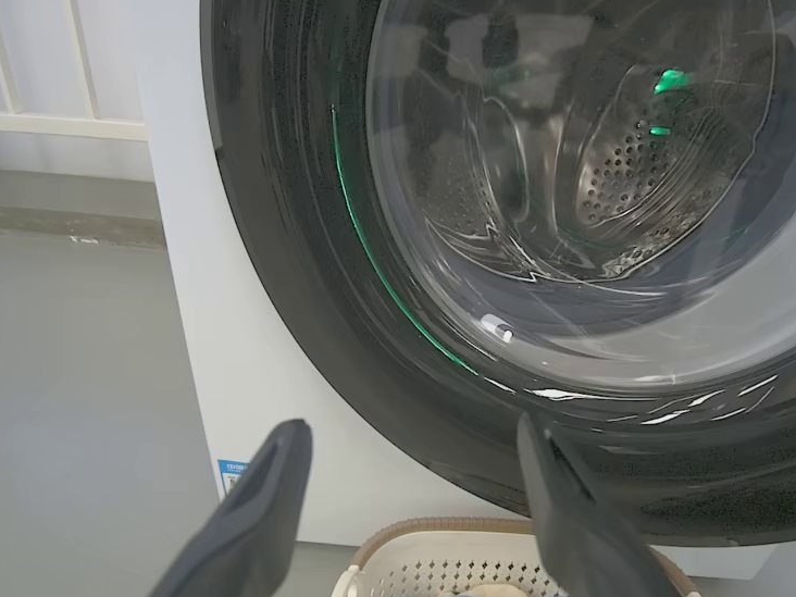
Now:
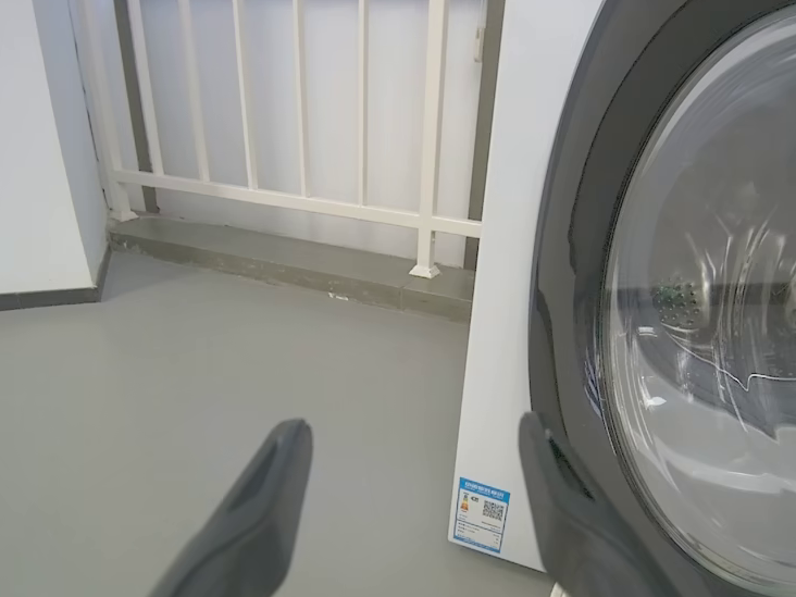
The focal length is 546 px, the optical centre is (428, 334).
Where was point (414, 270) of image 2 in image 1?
hidden
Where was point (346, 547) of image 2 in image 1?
[94, 568]
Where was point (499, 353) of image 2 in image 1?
[229, 297]
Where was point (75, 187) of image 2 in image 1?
out of view
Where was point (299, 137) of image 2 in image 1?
out of view
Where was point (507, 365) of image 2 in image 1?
[243, 312]
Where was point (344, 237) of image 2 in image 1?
[85, 164]
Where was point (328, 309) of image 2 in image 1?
[75, 257]
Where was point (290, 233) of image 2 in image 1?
[12, 164]
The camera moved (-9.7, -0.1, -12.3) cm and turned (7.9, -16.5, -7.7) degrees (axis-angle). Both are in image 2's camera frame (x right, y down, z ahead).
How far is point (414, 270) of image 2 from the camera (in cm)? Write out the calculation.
Match in image 1: hidden, so can't triangulate
Estimated depth: about 132.8 cm
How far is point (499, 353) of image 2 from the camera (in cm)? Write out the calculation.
Match in image 1: (229, 297)
Lens distortion: small
Corrected for the turn = (229, 297) rotated by (-7.9, 16.5, 7.7) degrees = (396, 358)
Shift in x = 396 - 499 = -103 px
Pixels from centre = 396 - 428 = -32 px
Depth = (focal length * move right - pixels from centre * move ahead) / shift = (546 * (-9.7) - (-32) * (-12.3)) / (-103) = (-5296.2 - 393.6) / (-103) = -5689.8 / (-103) = 55.2 cm
